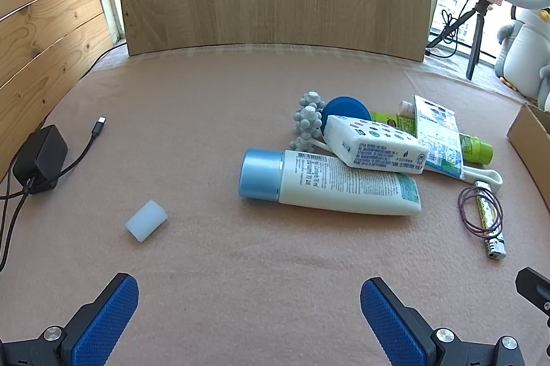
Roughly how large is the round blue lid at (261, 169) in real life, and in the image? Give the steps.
Actual size ≈ 3.6 cm
Opposite edges: (257, 198), (264, 150)
Size in the image = √((264 - 257)² + (198 - 150)²) = 49 px
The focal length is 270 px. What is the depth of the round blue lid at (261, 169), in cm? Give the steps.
Depth = focal length × actual size / size in the image = 270 × 3.6 / 49 = 19.8 cm
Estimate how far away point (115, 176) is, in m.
0.23
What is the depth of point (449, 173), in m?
0.21
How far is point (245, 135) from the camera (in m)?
0.26
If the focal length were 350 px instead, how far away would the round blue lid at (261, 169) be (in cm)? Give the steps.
Depth = focal length × actual size / size in the image = 350 × 3.6 / 49 = 25.7 cm
